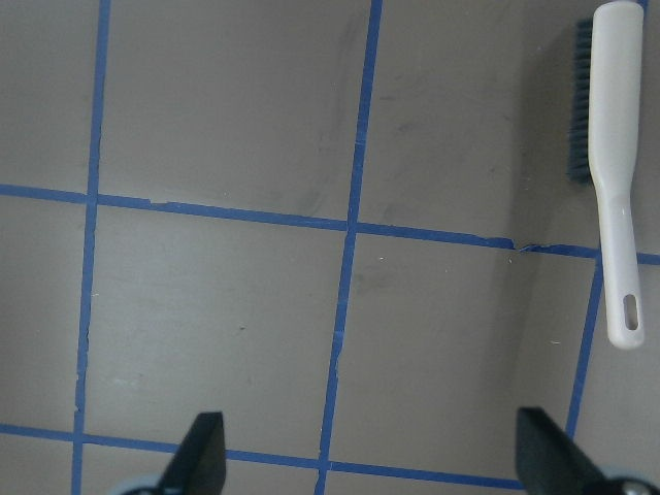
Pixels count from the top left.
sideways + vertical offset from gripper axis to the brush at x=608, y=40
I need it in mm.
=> right 209, then up 203
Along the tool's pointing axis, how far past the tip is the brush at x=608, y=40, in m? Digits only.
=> 0.238
